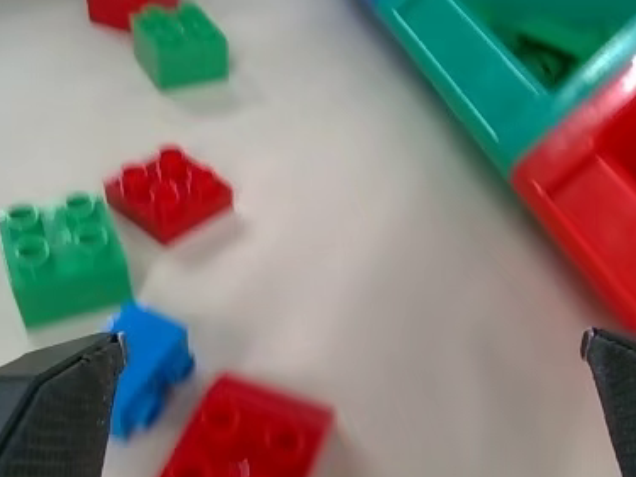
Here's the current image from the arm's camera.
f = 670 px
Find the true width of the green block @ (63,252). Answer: 0.031 metres
